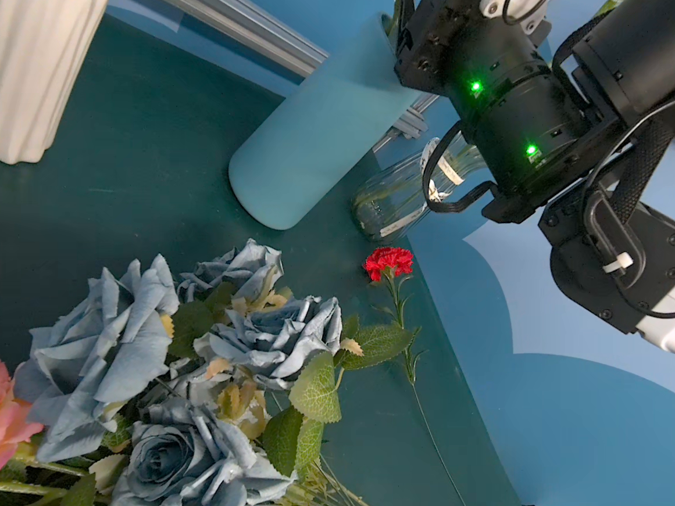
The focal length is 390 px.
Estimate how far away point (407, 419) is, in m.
0.50
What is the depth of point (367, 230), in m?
0.58
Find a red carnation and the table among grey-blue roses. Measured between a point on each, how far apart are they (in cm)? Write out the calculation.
Red carnation: pixel (388, 264), depth ≈ 53.8 cm
Table among grey-blue roses: pixel (191, 240), depth ≈ 35.4 cm
Difference in the image plane ≈ 19.7 cm
Depth difference = 53.8 - 35.4 = 18.4 cm
Straight-line distance = √(difference in the image plane² + depth difference²) = √(19.7² + 18.4²) = 27.0 cm
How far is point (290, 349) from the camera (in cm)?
20.7
